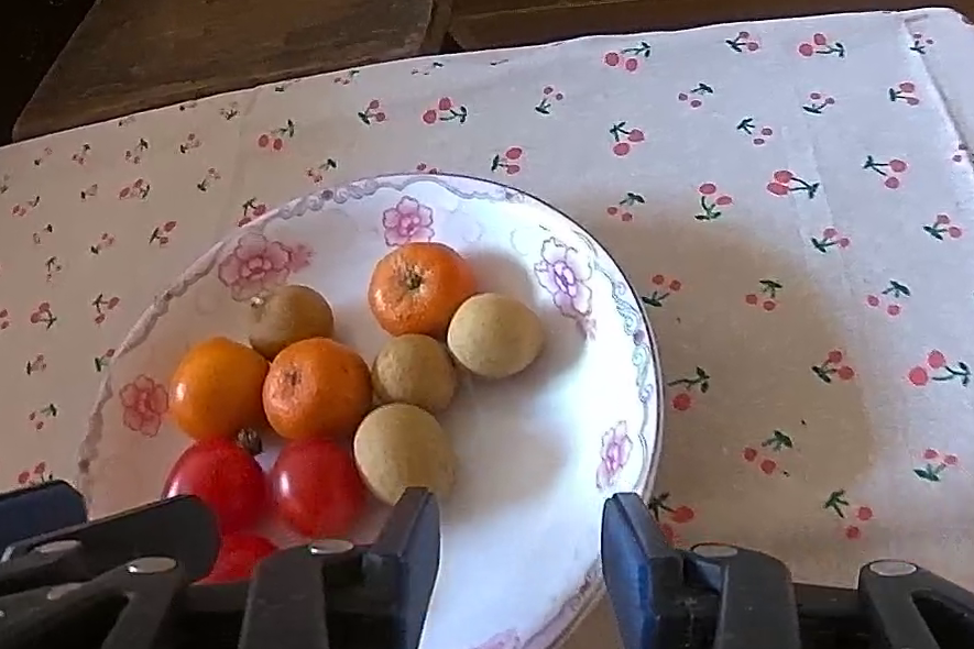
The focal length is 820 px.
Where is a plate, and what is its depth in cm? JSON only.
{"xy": [560, 437], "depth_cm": 23.8}
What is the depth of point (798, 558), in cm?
20.9
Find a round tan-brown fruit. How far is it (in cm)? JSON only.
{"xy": [401, 441], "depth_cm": 22.6}
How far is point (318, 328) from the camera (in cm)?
26.6
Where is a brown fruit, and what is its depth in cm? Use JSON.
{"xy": [413, 372], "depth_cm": 24.2}
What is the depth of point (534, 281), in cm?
26.2
